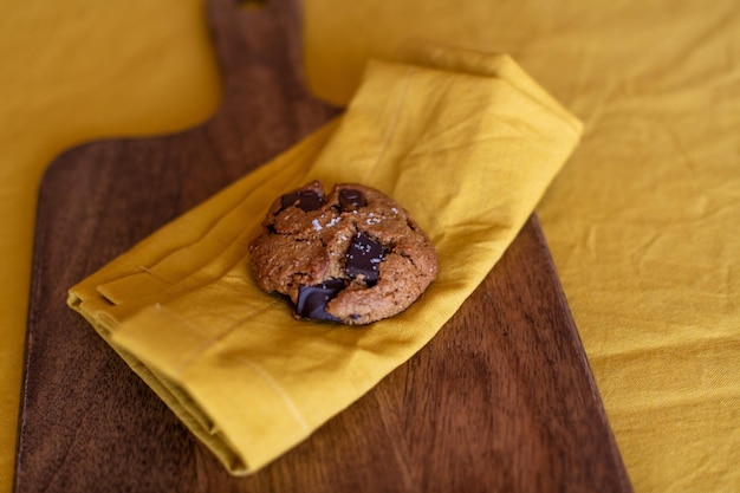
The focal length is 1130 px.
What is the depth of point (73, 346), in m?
0.471
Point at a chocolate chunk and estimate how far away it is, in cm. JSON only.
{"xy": [318, 299], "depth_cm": 44.0}
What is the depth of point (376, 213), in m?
0.466
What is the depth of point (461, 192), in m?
0.494
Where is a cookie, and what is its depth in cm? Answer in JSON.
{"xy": [342, 254], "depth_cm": 45.0}
